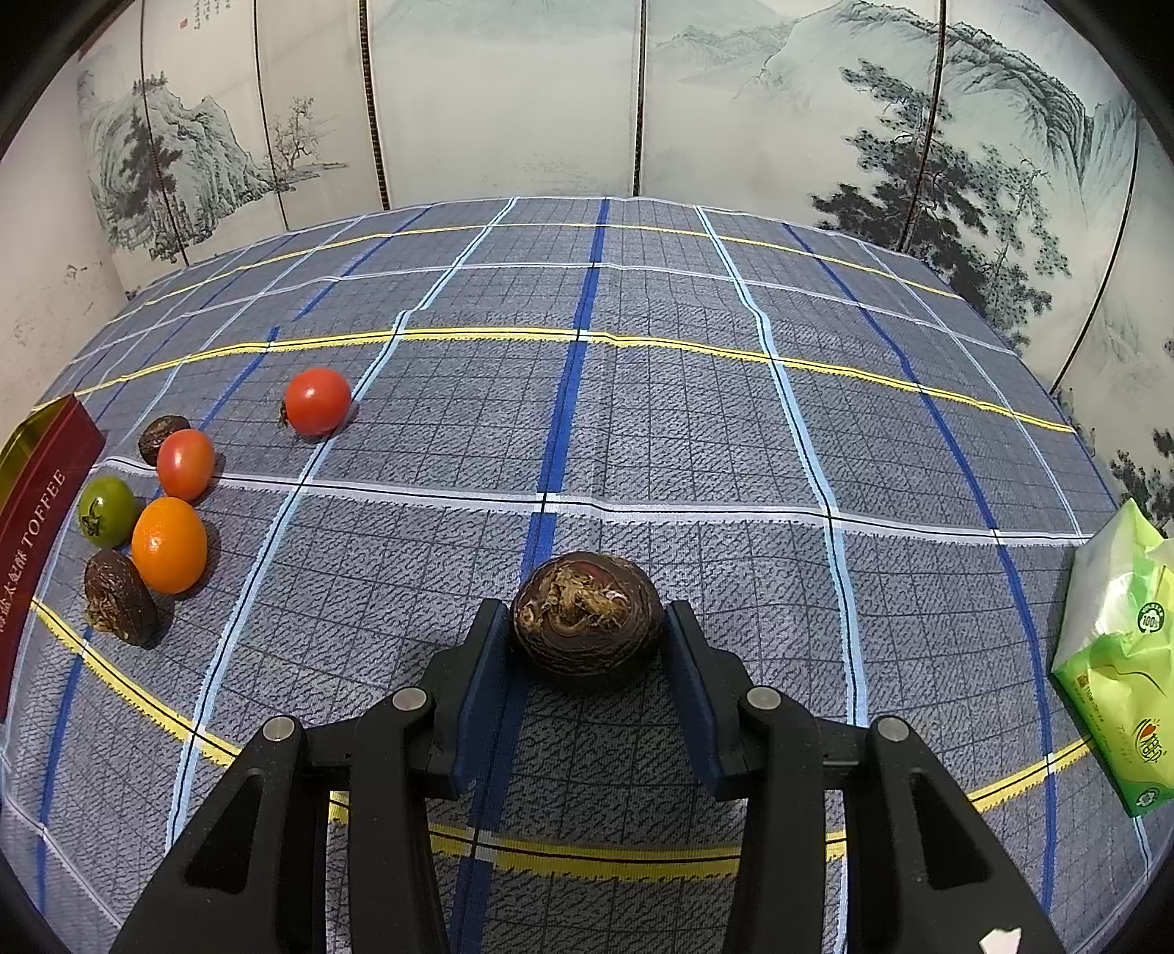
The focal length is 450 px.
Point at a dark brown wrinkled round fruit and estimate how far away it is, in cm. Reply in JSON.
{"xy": [588, 614], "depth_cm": 10.1}
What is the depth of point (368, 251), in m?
0.34
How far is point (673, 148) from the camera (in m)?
0.59
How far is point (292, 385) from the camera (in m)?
0.16
